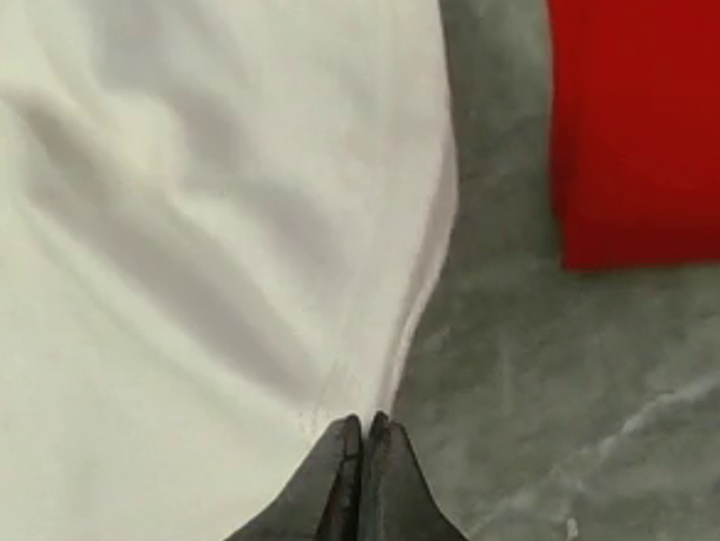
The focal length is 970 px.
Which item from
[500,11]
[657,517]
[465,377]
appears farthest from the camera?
[500,11]

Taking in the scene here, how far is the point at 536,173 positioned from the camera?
0.360 m

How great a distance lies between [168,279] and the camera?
0.348 metres

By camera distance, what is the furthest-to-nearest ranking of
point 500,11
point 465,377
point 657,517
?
point 500,11 > point 465,377 > point 657,517

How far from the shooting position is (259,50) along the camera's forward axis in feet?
1.207

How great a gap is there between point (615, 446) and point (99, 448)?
188mm

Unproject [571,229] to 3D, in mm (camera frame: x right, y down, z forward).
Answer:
(73, -14, 332)

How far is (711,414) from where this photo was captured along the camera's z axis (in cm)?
32.5

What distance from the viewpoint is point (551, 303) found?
349 millimetres

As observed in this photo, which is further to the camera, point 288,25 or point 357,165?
point 288,25

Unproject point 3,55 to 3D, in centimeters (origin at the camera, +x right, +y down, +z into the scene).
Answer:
(-14.0, -8.4, 39.0)

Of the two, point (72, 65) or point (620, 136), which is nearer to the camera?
point (620, 136)

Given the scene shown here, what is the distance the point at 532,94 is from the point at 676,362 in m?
0.114

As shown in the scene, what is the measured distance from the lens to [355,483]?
0.115 m

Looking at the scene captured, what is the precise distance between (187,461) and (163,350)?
41mm

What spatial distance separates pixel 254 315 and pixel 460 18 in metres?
0.145

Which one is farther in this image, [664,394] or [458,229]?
[458,229]

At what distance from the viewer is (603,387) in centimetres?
33.8

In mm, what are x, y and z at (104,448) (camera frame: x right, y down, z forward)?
(-94, 66, 358)

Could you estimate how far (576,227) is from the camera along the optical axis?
0.331m

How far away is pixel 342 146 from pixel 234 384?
0.304 feet

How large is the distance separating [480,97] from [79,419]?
0.194 metres

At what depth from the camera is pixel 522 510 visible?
337 mm
